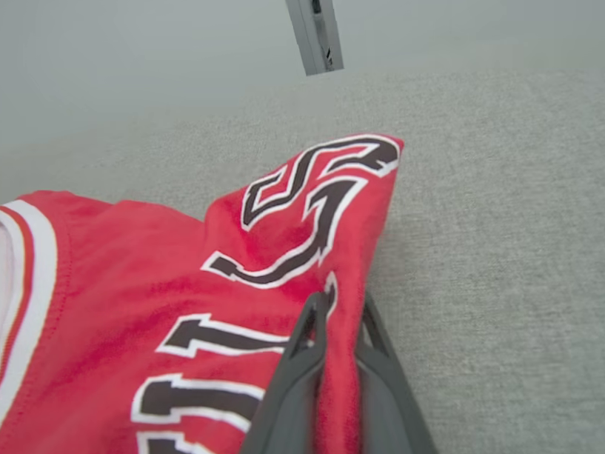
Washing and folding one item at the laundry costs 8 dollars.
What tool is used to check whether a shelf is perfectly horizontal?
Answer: A spirit level
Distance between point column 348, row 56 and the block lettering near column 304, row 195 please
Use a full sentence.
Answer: Between point column 348, row 56 and the block lettering near column 304, row 195, the distance is 592 mm.
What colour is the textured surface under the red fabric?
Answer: The textured surface is grey.
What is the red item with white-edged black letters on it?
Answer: A sports jersey
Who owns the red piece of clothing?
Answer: The photo can't tell me that
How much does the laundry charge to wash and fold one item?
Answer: It charges 8 dollars per item.
